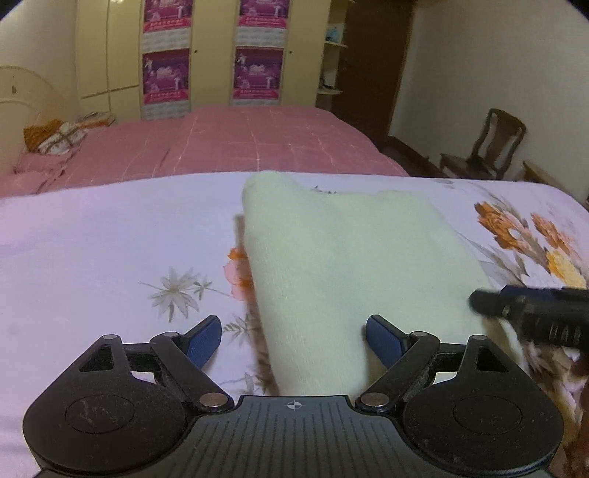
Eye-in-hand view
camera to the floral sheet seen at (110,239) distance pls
212 mm
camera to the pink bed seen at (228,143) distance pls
1086 mm
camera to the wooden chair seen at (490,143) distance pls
1793 mm
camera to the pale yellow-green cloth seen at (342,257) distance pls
186 mm
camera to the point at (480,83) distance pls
1723 mm
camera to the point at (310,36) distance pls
1768 mm
